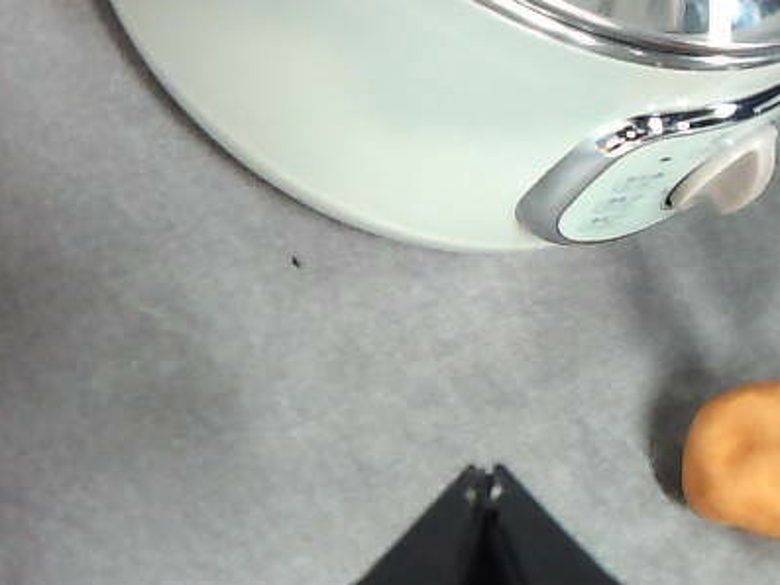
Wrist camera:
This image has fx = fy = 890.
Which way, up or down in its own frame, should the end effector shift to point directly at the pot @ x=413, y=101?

up

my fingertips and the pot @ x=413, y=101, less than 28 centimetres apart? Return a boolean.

true

